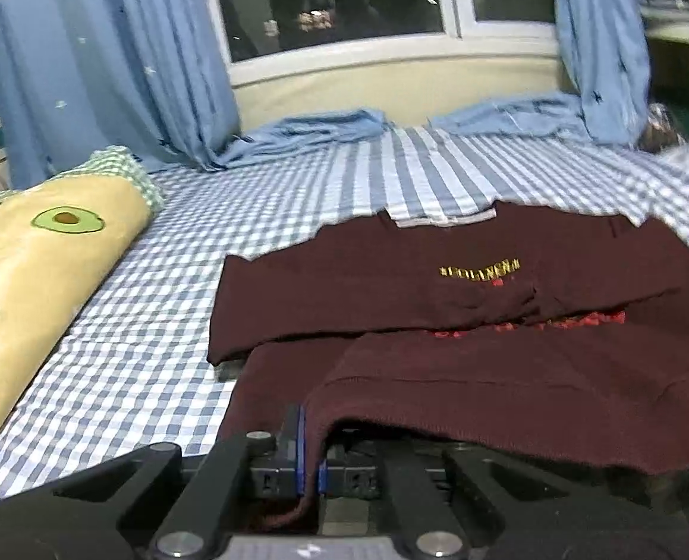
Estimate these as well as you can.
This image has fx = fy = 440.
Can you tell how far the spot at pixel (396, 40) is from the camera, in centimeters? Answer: 125.4
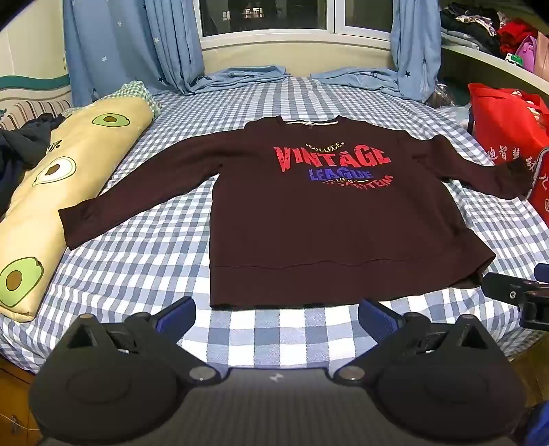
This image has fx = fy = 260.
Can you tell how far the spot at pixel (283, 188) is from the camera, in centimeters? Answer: 49.2
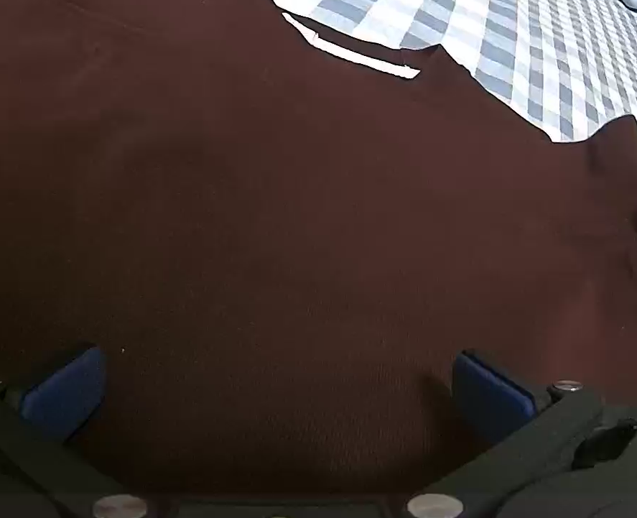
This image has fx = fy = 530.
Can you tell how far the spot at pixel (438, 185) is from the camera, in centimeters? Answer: 25.3
